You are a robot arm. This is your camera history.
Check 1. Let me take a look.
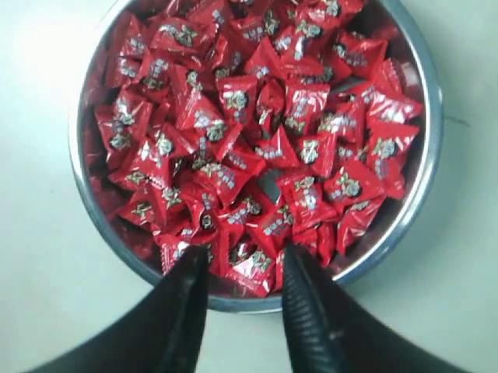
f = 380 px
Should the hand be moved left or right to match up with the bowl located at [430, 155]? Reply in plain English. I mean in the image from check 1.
To reach the bowl located at [430, 155], the hand has to go right.
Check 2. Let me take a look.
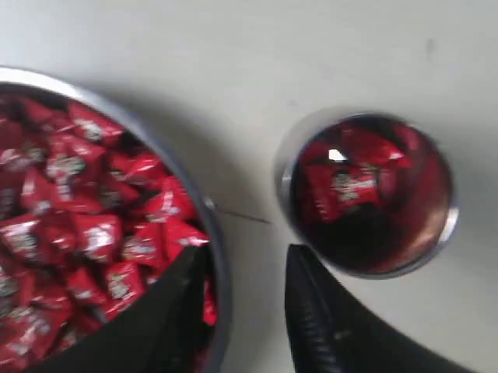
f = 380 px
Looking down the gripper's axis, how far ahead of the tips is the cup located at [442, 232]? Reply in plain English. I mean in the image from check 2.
Only counting the approach direction, the cup located at [442, 232] is forward of the fingertip plane by 30mm.
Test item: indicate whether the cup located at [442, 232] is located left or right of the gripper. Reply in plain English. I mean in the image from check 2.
To center on the cup located at [442, 232], the arm must translate right.
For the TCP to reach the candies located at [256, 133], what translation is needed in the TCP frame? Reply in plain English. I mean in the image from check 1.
In gripper coordinates, the offset from the fingertips to the candies located at [256, 133] is 8mm to the right, 4mm up and 156mm forward.
